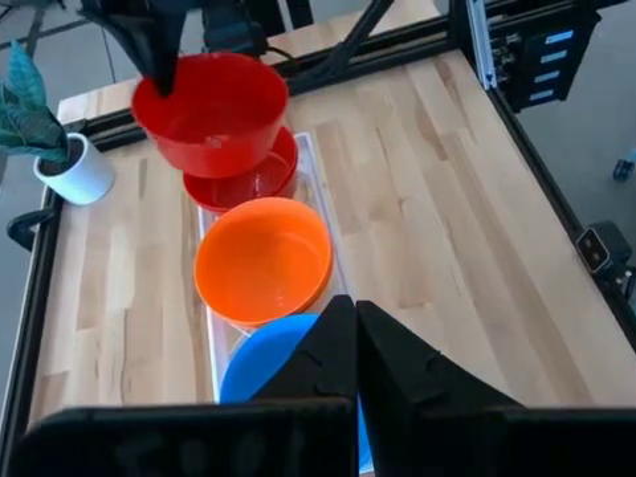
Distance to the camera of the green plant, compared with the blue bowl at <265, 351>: farther.
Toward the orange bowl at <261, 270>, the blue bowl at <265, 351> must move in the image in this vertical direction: up.
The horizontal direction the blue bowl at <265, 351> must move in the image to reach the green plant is left.
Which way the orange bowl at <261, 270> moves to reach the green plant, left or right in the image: left.
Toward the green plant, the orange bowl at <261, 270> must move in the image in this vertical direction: up.
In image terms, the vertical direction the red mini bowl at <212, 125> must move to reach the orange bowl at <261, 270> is down.
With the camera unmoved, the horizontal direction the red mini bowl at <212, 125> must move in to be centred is right.
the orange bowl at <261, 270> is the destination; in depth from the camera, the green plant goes closer
